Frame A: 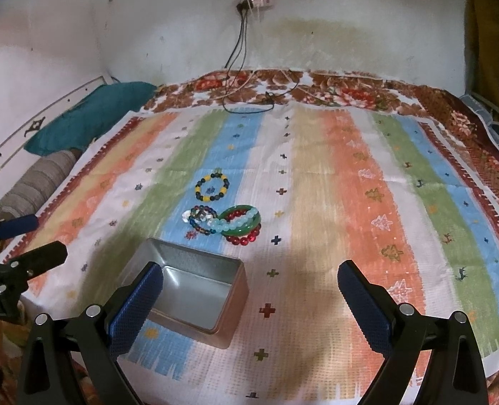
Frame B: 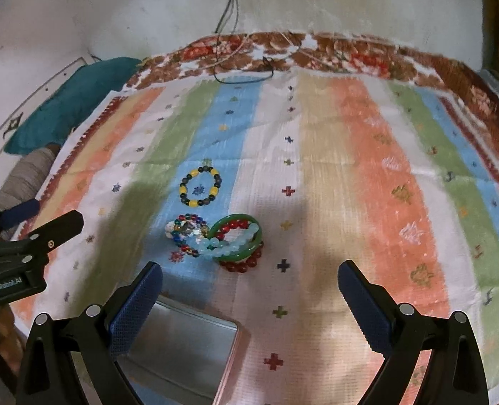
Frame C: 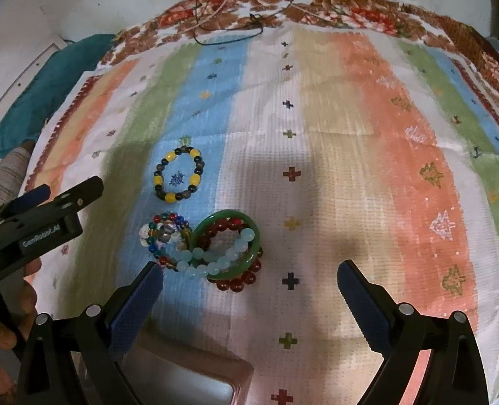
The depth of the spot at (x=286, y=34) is 39.9 centimetres.
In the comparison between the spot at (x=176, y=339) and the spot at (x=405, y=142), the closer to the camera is the spot at (x=176, y=339).
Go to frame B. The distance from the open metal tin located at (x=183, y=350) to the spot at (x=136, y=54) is 122.5 centimetres.
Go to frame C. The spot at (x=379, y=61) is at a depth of 32.8 centimetres.
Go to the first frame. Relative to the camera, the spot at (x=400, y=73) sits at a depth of 74.9 centimetres.
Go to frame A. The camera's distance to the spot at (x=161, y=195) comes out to 44.3 centimetres.
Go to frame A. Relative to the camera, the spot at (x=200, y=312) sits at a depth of 25.6 centimetres.
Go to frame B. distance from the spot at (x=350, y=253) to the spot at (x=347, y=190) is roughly 10.1 centimetres
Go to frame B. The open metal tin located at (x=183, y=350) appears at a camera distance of 20.1 centimetres.
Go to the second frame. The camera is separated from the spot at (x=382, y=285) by 21.5 centimetres.
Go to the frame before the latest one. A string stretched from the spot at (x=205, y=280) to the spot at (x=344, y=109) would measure 44.7 centimetres.
